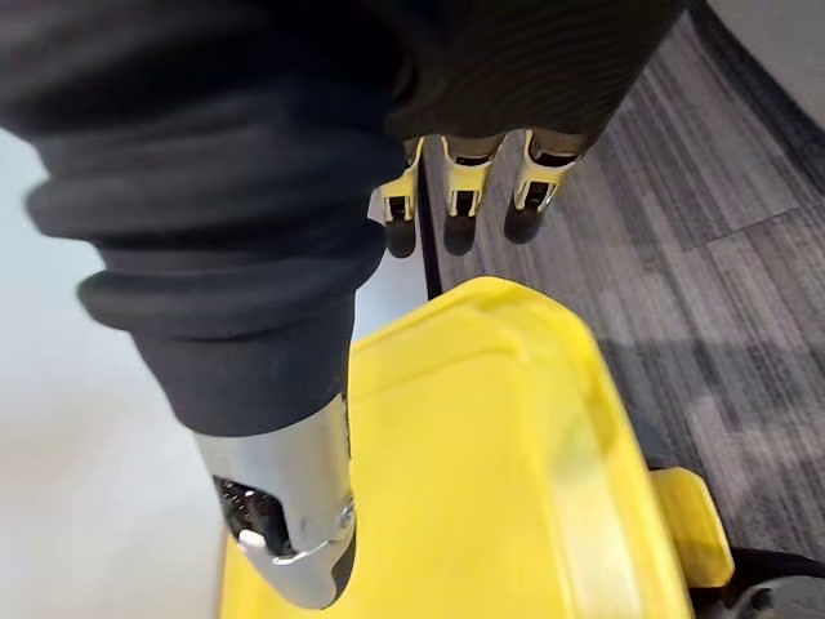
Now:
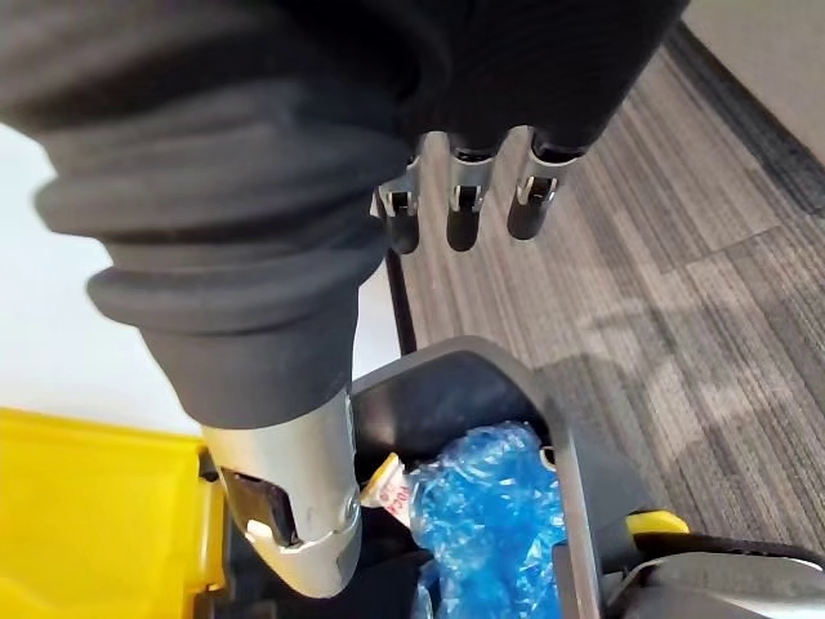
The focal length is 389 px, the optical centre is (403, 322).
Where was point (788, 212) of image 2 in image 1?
[806, 195]
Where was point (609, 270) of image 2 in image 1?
[633, 247]
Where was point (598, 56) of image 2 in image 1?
on the gripper
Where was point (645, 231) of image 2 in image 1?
[670, 212]
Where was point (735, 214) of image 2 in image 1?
[756, 197]
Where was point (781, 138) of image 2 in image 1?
[805, 127]
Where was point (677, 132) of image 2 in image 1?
[707, 120]
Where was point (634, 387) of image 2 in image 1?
[650, 354]
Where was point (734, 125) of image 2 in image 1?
[761, 115]
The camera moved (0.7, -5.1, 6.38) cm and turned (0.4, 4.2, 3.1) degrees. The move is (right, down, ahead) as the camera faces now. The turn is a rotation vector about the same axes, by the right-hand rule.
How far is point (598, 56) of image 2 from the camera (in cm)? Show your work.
Same point in image 1: it moves with the camera, so can't triangulate
Depth by eye ≈ 6.0 cm
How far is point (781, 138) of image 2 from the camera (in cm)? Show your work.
Same point in image 1: (805, 127)
Lens distortion: too large to triangulate
Depth by eye ≈ 46.9 cm
